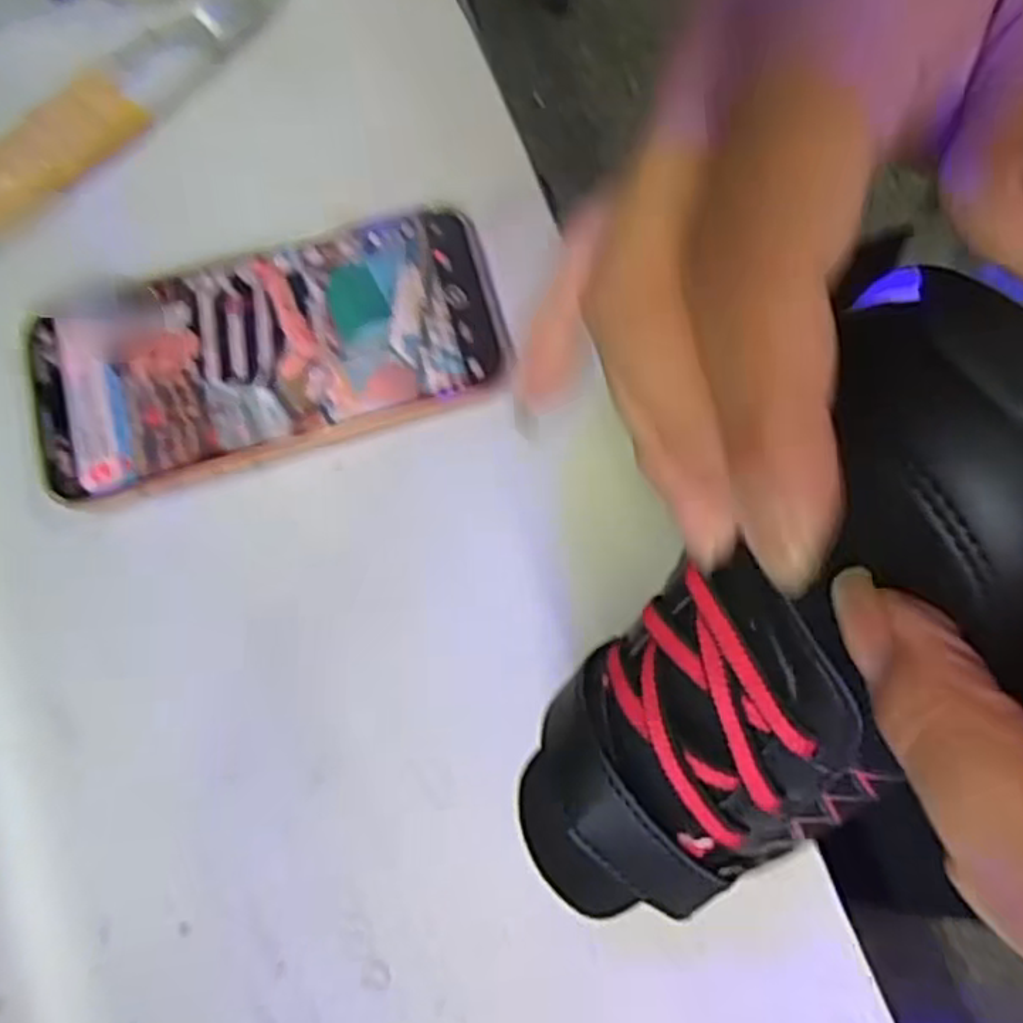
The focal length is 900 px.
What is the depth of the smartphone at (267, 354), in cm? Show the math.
Edge pixels: (36, 414), (495, 294)
Actual span across the line of sight ≈ 17.1 cm
Apparent span = √((495 − 36)² + (414 − 294)²) = 474 px
Distance from the camera = focal length × actual span / apparent span = 900 × 17.1 / 474 = 32.5 cm
